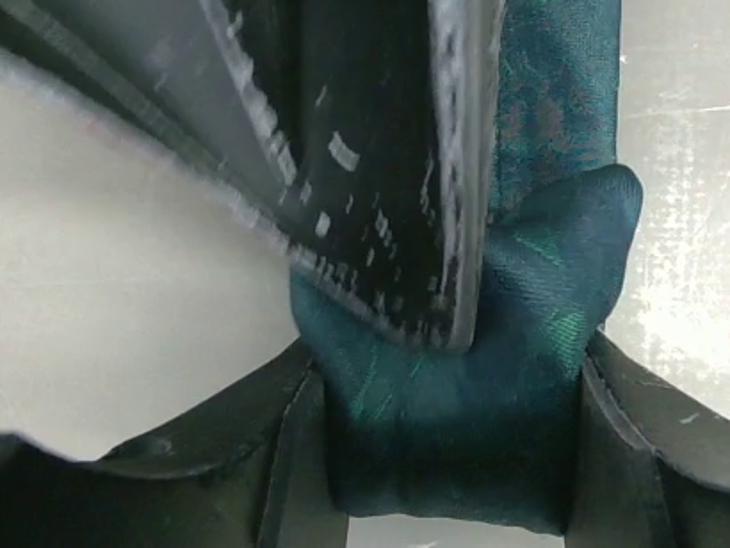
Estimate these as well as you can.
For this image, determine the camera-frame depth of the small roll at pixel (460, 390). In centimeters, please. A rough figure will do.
11 cm
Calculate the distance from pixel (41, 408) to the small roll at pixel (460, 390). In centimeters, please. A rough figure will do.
12 cm
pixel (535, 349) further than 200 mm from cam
no
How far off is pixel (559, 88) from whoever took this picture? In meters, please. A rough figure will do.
0.13 m
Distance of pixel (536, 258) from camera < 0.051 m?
no
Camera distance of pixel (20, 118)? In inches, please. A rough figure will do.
7 in
